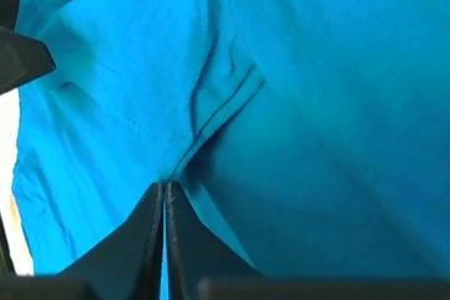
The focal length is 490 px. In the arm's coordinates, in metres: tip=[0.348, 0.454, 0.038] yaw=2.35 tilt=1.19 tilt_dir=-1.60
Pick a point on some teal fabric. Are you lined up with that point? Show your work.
Teal fabric: at (299, 23)
Spot straight below the gripper: (204, 185)
Offset right in the picture: about 0.040 m
Offset up in the picture: about 0.049 m
Picture right, in the arm's axes = (cos(yaw), sin(yaw)) = (cos(2.35), sin(2.35)) = (-0.703, 0.711)
Picture up, in the arm's axes = (-sin(yaw), cos(yaw)) = (-0.711, -0.703)
Move = offset right * picture right + offset up * picture up = 0.040 * (-0.703, 0.711) + 0.049 * (-0.711, -0.703) = (-0.063, -0.006) m
New position = tip + move = (0.348, 0.454) + (-0.063, -0.006) = (0.285, 0.448) m
Length of the move = sqrt((-0.063)^2 + (-0.006)^2) = 0.063 m
Lined up (within 0.02 m)? 0.063 >= 0.02, so no
